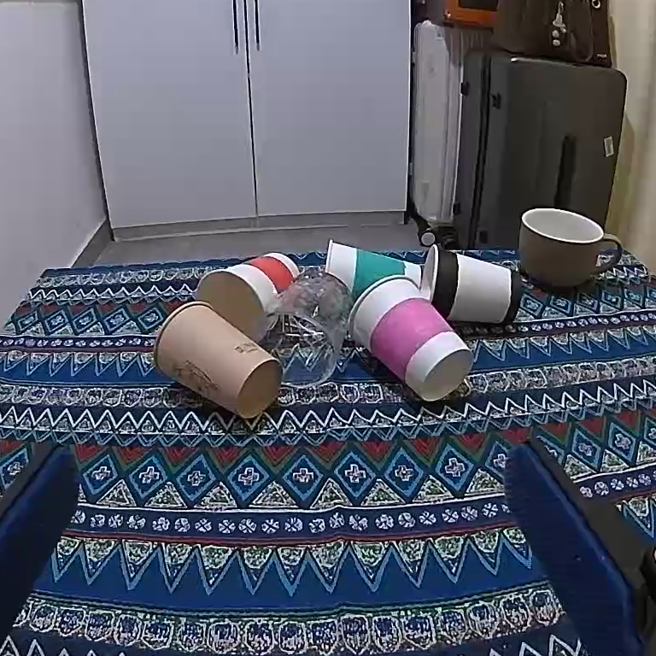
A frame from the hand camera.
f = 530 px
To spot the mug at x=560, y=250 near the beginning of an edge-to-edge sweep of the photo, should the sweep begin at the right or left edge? right
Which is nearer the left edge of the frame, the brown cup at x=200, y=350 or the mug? the brown cup
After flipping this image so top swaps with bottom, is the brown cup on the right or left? left
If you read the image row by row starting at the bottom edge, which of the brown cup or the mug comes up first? the brown cup
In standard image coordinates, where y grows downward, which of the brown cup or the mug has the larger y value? the brown cup
